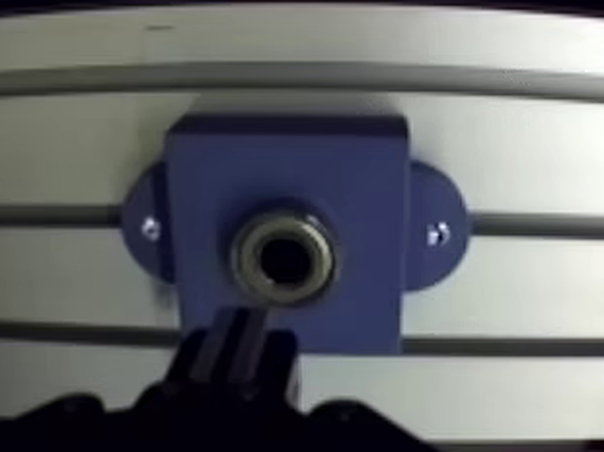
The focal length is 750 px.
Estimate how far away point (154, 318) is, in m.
0.27
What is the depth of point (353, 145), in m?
0.22
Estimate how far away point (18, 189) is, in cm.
25.1
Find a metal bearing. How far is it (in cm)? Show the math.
Location: (285, 252)
Edge pixels: (230, 258), (338, 258)
Apparent span = 338 − 230 = 108 px
True span ≈ 3.3 cm
Distance from the camera = focal length × true span ÷ apparent span = 750 × 3.3 ÷ 108 = 22.9 cm
